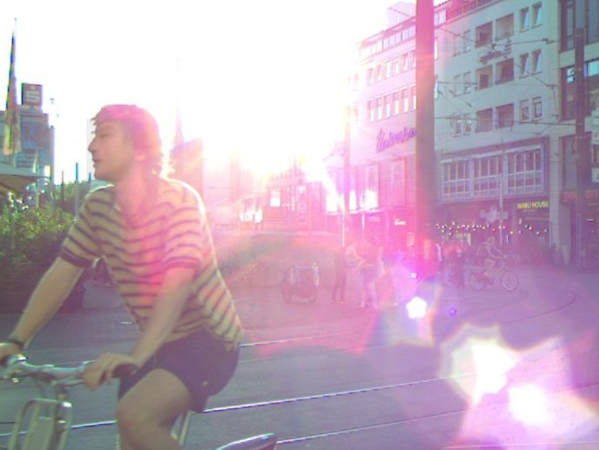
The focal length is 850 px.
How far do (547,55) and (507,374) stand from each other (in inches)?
1963

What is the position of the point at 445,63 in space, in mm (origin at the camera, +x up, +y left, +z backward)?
(12474, -11868, -67491)

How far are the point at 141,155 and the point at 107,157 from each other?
113 mm

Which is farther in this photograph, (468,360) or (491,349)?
(491,349)

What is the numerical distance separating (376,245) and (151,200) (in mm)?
16265

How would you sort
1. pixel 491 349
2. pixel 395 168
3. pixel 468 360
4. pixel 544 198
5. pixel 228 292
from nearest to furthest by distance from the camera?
pixel 228 292, pixel 468 360, pixel 491 349, pixel 544 198, pixel 395 168

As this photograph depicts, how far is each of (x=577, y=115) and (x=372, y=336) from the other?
143ft

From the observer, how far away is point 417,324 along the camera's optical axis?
1400 centimetres

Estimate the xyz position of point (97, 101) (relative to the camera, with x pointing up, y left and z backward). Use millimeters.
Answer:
(381, 643, -2822)

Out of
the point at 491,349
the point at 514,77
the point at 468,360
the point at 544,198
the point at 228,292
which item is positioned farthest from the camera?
the point at 514,77

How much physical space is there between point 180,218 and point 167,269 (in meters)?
0.18

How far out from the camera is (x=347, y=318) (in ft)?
49.9

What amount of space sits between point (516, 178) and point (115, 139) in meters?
57.5

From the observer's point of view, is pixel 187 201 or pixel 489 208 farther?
pixel 489 208

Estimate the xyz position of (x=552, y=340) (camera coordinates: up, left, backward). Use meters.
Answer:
(-1.57, -3.61, -11.77)

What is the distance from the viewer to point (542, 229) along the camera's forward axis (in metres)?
65.0

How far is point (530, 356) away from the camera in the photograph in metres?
10.4

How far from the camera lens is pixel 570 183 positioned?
53.2 m

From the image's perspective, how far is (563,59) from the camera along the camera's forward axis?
46.0 metres

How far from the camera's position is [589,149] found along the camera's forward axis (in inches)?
1941

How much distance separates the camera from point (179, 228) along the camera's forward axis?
2780 millimetres

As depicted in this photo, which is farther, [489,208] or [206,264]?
[489,208]

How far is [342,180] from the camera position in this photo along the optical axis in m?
73.9
